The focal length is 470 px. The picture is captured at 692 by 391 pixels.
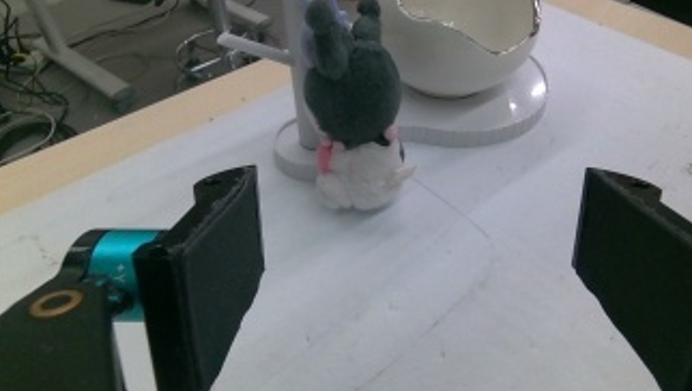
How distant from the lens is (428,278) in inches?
10.73

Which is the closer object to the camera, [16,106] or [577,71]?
[577,71]

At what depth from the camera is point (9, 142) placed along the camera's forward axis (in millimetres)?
1347

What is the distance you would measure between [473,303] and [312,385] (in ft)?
0.318

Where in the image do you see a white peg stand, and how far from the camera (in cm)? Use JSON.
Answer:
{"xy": [297, 13], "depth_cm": 25.2}

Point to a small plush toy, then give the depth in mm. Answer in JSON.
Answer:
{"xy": [353, 127], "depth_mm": 267}

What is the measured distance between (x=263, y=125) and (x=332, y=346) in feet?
0.630

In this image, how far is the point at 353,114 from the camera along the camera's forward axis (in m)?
0.261

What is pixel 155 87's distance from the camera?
1.507 metres

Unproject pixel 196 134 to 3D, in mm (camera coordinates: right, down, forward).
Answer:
(-115, -48, 366)

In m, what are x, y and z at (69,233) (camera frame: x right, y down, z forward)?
(-0.172, 0.023, 0.303)

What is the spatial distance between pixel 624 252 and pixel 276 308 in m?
0.206

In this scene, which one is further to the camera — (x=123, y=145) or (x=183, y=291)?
(x=123, y=145)

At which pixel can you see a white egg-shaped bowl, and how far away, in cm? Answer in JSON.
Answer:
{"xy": [460, 16], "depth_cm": 38.5}

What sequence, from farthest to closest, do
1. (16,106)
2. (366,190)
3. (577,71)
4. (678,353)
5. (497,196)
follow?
(16,106), (577,71), (497,196), (366,190), (678,353)

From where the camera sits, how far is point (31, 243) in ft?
0.978

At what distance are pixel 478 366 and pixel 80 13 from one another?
211.3cm

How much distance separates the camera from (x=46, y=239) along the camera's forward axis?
0.985 feet

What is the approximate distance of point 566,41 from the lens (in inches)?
17.87

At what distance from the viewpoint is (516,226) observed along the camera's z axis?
0.969 feet
